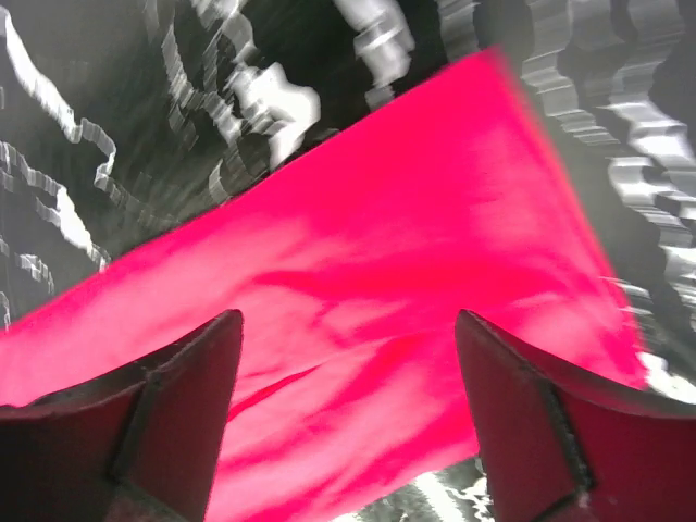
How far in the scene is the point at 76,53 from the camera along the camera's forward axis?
0.605 feet

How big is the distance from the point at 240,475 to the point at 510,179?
24.5cm

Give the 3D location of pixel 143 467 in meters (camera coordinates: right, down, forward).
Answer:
(-0.039, 0.038, 0.079)

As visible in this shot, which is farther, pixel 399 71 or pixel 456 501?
pixel 456 501

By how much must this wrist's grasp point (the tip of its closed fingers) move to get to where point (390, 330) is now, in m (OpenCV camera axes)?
(0.022, 0.015, 0.077)

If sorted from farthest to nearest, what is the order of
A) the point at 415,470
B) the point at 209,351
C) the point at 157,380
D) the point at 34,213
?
the point at 415,470, the point at 34,213, the point at 209,351, the point at 157,380

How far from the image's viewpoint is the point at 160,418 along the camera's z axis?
85mm

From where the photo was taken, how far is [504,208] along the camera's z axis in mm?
199

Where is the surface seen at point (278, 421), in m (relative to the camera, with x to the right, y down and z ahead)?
(-0.045, 0.096, 0.261)

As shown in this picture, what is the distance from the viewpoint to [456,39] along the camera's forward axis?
0.571ft

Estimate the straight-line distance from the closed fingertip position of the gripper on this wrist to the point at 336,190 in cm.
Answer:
7.5

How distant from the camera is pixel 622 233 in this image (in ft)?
0.664

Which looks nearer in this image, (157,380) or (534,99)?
(157,380)

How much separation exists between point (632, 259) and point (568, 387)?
0.161m

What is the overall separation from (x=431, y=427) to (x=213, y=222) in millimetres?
172

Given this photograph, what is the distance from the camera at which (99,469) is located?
0.214 ft

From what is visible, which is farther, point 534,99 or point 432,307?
point 432,307

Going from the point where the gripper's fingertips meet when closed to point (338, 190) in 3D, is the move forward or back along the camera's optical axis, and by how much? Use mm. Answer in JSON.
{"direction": "forward", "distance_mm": 51}

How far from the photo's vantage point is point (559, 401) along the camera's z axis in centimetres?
7.6

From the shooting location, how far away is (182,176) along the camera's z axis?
0.204 metres

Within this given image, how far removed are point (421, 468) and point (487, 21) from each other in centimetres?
24.9

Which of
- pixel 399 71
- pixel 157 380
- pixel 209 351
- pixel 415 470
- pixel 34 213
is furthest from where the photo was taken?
pixel 415 470

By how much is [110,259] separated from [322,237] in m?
0.114

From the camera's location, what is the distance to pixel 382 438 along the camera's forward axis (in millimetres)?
261

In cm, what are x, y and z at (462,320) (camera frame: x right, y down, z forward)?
(3.7, 1.8, 14.2)

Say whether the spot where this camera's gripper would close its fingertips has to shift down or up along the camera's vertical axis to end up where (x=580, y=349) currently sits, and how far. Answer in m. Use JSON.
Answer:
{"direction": "down", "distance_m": 0.026}

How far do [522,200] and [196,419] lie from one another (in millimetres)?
165
